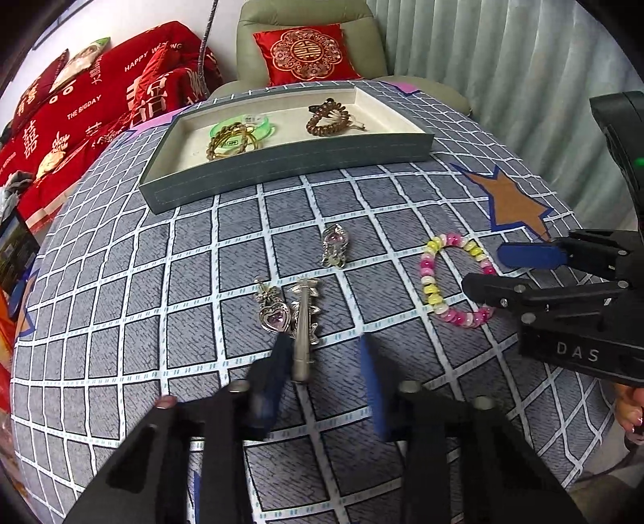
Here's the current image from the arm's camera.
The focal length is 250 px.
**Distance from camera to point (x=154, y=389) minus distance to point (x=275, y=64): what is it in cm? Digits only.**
-62.9

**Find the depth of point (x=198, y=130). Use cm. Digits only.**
29.1

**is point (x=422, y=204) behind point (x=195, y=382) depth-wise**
yes

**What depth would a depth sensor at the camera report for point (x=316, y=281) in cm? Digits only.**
14.9

